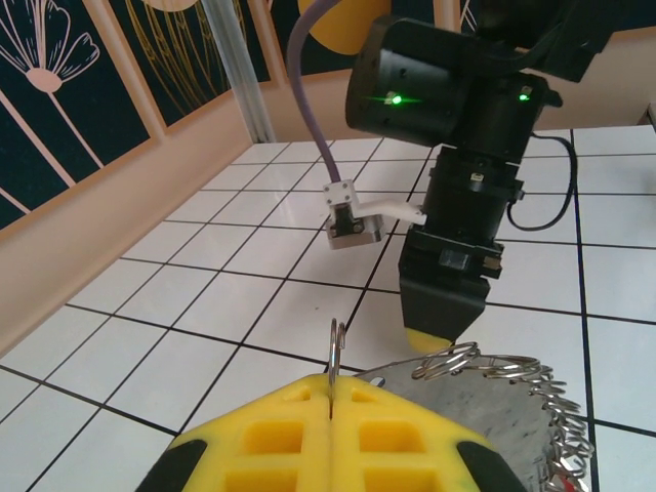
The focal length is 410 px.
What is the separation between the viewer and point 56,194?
56.4 cm

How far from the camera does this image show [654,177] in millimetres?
469

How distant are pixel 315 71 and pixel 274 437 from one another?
0.835 meters

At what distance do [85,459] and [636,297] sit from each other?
0.491 m

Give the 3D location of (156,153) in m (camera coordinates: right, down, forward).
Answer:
(-0.297, -0.167, 0.707)

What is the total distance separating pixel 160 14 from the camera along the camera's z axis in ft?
2.286

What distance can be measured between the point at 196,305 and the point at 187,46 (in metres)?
0.536

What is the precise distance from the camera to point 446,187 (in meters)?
0.267

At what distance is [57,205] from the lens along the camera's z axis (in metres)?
0.567

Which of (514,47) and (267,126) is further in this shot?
(267,126)

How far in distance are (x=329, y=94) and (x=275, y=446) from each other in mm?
832

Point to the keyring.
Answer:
[334,346]

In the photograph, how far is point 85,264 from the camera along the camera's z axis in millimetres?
605

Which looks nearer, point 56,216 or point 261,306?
point 261,306

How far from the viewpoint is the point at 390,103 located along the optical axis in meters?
0.233

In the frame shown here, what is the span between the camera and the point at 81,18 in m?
0.580

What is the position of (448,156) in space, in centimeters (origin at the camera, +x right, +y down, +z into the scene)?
(8.1, -6.1, 26.7)

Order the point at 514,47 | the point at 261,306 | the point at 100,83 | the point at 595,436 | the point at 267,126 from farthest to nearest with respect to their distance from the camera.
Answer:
1. the point at 267,126
2. the point at 100,83
3. the point at 261,306
4. the point at 595,436
5. the point at 514,47
